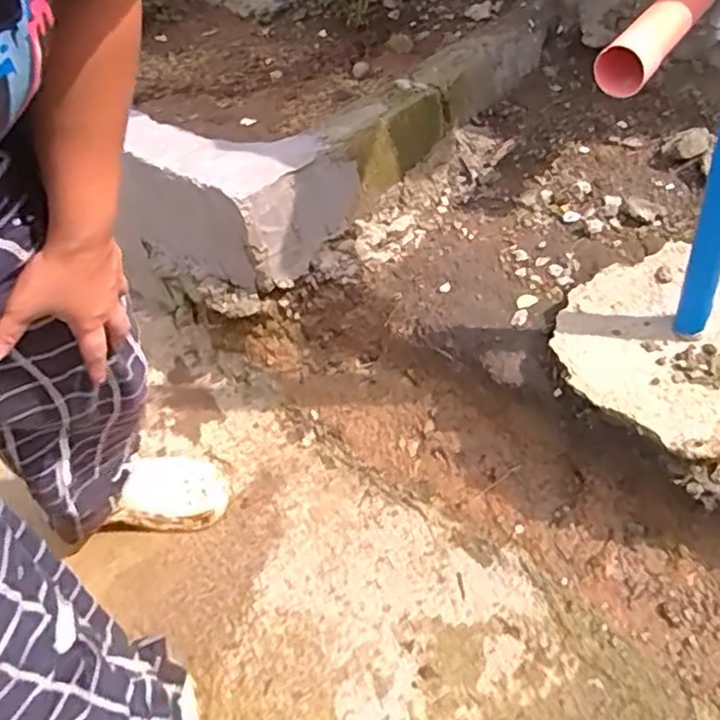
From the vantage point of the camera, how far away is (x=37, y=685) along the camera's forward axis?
70.5 centimetres

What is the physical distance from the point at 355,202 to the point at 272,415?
1.307 ft

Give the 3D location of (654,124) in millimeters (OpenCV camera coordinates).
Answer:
(613, -488, 1273)

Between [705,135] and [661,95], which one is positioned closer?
[705,135]

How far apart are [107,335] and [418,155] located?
82.9 cm

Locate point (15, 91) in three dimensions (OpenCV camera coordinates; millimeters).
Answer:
(-146, -116, 290)

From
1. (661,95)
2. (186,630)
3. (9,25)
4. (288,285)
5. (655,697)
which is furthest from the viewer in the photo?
(661,95)

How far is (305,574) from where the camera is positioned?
1047 millimetres

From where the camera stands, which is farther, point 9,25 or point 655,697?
point 655,697

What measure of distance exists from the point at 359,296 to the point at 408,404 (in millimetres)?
202

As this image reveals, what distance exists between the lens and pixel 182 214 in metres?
1.166

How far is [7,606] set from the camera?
2.148 feet

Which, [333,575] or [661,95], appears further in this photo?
[661,95]

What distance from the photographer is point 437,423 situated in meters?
1.112

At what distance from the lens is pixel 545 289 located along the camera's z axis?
108.6cm

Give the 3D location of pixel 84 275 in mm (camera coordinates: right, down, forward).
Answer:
(-220, -74, 573)

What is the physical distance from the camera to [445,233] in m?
1.224

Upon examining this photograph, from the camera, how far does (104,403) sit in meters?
0.764

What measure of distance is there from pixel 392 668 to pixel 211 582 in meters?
0.288

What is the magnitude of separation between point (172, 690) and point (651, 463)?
0.641 m

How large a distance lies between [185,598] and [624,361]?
691 mm

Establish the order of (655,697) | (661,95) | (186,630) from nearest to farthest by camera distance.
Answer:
1. (655,697)
2. (186,630)
3. (661,95)

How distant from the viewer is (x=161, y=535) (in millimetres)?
1115
